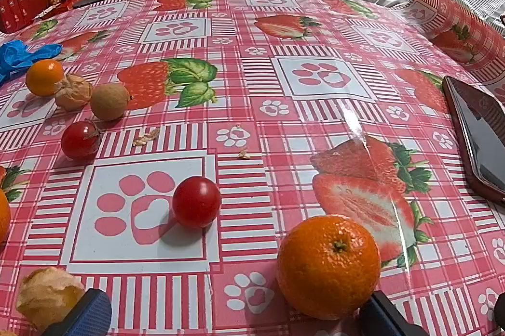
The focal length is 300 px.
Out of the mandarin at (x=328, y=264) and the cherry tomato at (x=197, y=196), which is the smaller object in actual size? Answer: cherry tomato
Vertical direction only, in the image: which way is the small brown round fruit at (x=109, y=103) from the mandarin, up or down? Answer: up
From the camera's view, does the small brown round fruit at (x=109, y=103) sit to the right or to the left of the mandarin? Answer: left
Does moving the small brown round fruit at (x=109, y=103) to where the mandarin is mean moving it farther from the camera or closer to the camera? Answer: closer
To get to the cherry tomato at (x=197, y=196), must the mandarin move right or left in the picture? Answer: left
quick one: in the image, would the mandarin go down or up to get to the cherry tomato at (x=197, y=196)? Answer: up
